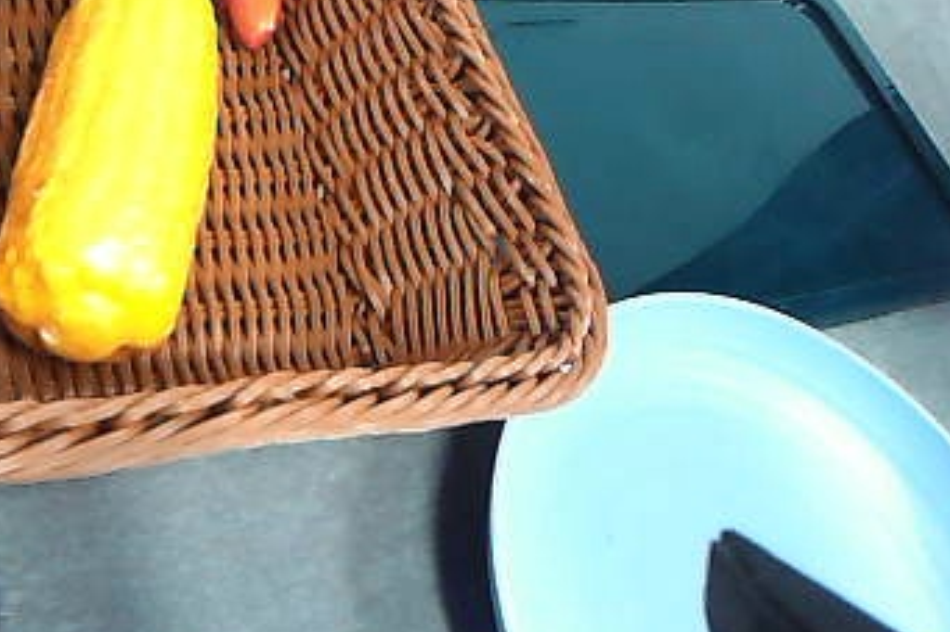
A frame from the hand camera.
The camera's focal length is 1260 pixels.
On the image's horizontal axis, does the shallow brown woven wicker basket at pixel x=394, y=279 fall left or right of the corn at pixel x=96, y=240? Right.
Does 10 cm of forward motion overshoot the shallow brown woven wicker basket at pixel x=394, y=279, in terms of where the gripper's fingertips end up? No.
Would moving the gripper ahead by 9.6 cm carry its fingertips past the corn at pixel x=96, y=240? No.
